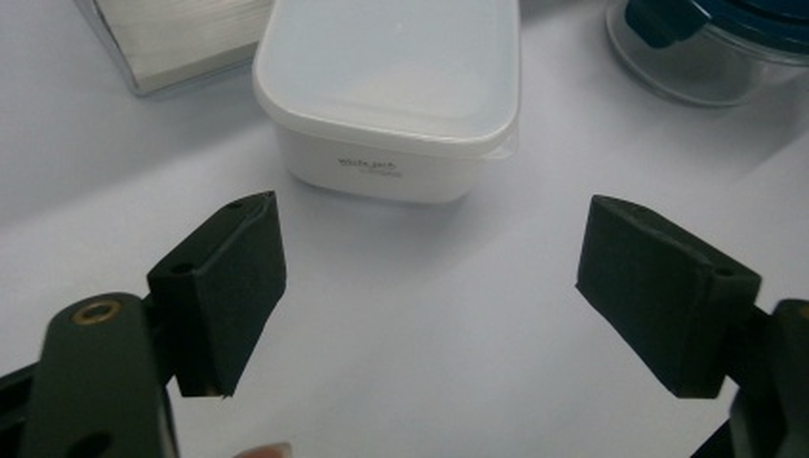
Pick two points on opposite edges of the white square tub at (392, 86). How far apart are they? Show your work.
Real span: about 10.7 cm
Opposite edges: (258, 102), (519, 102)
Span in the image = 519 - 258 = 261 px
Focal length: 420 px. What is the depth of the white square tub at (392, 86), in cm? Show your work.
Distance = focal length * real span / span in the image = 420 * 10.7 / 261 = 17.2 cm
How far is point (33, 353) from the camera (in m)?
0.168
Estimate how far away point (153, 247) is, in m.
0.193
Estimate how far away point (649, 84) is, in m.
0.283
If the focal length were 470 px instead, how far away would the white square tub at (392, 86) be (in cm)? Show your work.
Distance = focal length * real span / span in the image = 470 * 10.7 / 261 = 19.3 cm
